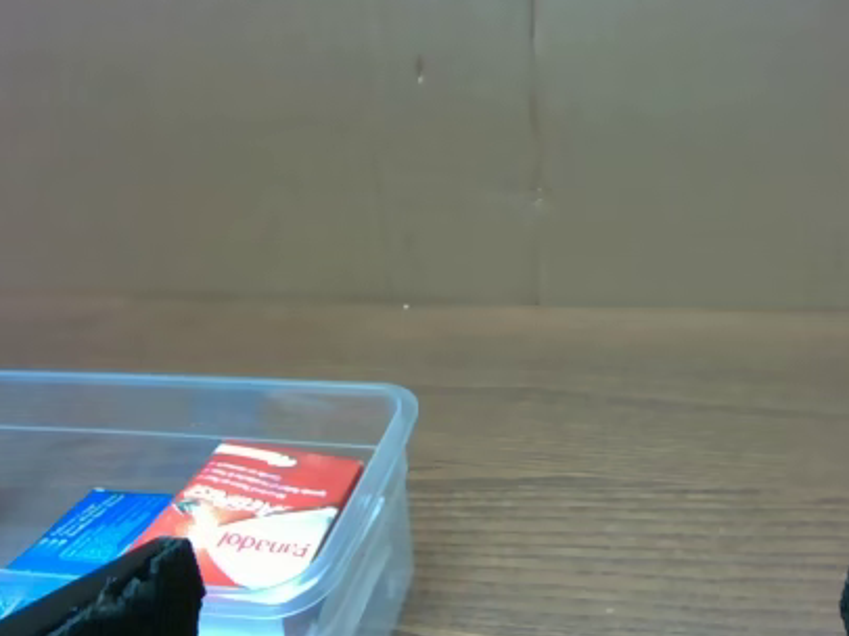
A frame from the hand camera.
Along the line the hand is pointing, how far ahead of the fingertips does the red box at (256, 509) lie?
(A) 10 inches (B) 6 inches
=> (B)
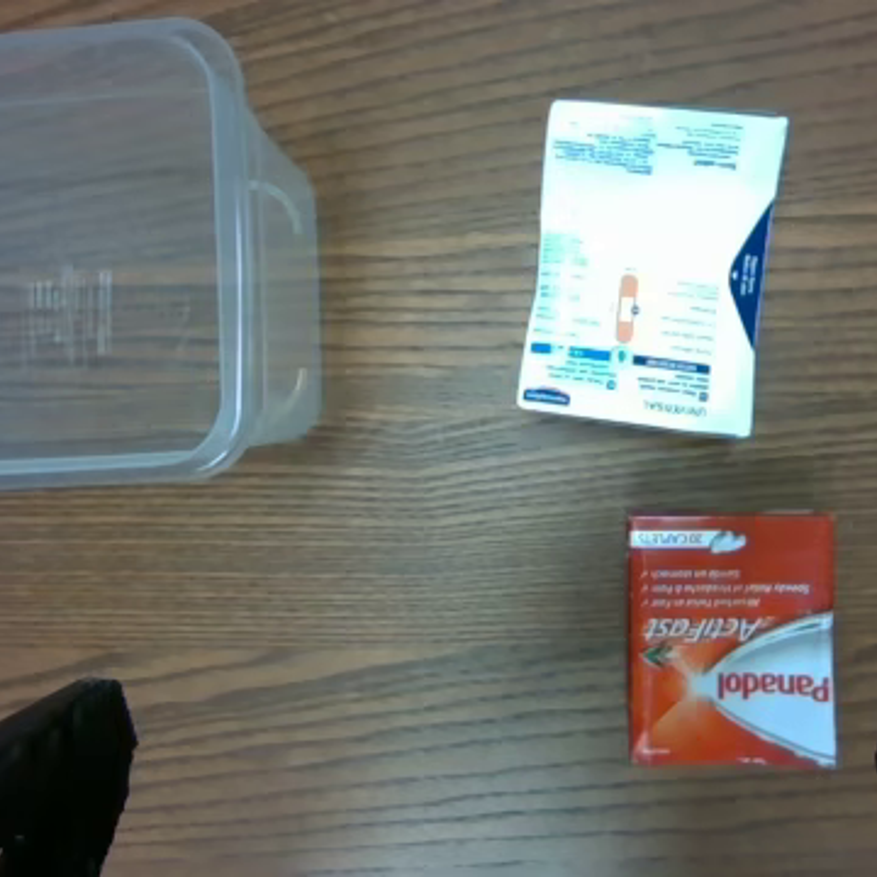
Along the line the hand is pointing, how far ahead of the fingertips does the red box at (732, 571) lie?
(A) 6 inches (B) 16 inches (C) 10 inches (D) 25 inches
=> (A)
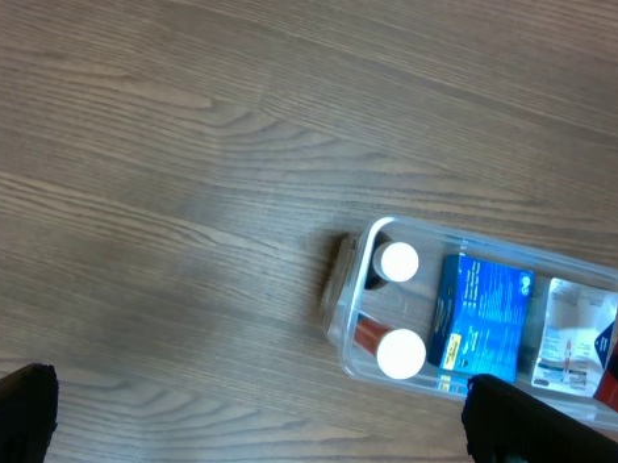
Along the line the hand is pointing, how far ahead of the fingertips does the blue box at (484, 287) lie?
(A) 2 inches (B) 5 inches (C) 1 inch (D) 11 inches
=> (D)
